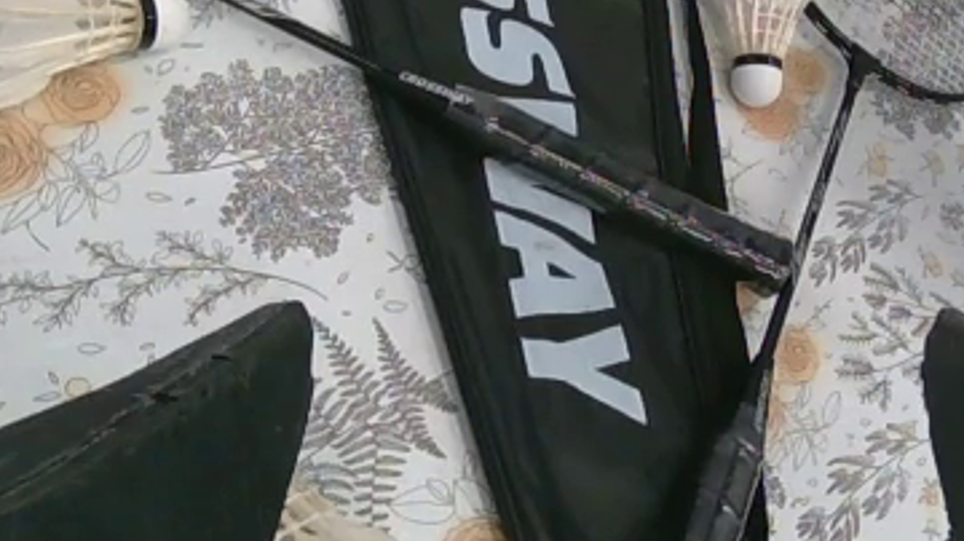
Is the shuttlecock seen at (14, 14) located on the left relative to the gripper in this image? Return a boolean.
True
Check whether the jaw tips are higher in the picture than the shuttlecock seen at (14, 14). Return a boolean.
False
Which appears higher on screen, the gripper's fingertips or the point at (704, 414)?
The gripper's fingertips
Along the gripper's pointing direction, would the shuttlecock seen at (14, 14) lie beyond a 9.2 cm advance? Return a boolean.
True
